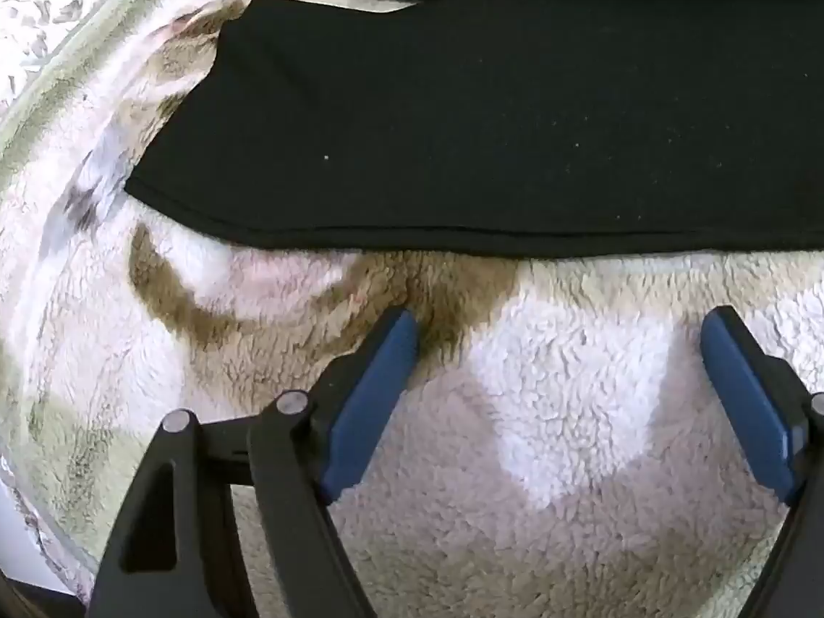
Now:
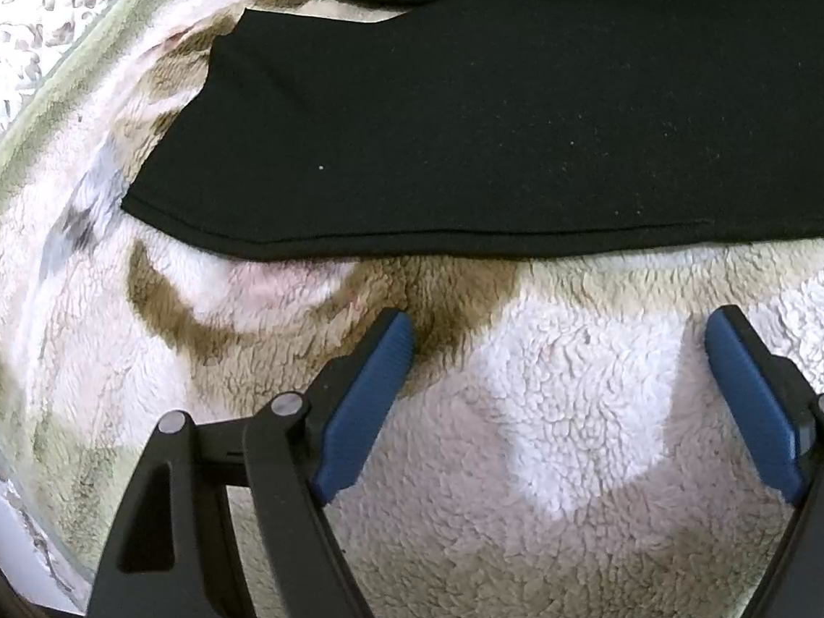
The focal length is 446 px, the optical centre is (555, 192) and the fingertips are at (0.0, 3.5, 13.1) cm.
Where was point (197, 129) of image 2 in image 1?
[203, 114]
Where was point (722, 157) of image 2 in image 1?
[724, 165]
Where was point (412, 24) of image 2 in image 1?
[421, 17]
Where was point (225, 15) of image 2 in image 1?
out of view
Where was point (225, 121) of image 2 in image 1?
[231, 107]
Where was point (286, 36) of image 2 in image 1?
[294, 23]
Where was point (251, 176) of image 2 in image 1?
[258, 163]
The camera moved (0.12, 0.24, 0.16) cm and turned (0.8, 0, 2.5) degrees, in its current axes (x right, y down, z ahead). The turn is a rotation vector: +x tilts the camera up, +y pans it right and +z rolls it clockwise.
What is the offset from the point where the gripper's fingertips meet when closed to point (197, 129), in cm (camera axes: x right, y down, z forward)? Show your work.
Match in image 1: (203, 114)
Lens distortion: too large to triangulate
Estimated depth ≈ 15.6 cm
Right of the camera ≈ -16.6 cm
Down from the camera ≈ -2.9 cm
Offset = (right, down, depth) - fingertips = (-16.6, -2.9, 15.6) - (0.0, 3.5, 13.1) = (-16.6, -6.4, 2.5) cm
Would the fingertips close on that exact spot? no
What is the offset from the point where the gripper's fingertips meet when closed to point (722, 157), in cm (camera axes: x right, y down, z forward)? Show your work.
Match in image 1: (724, 165)
Lens distortion: small
Corrected for the turn = (724, 165) rotated by (-0.8, 0, -2.5) degrees = (723, 164)
Parallax in y = 164 - 157 = 7 px, too small to triangulate
Estimated depth ≈ 14.2 cm
Right of the camera ≈ 5.6 cm
Down from the camera ≈ -1.2 cm
Offset = (right, down, depth) - fingertips = (5.6, -1.2, 14.2) - (0.0, 3.5, 13.1) = (5.6, -4.7, 1.1) cm
Would the fingertips close on that exact spot? no
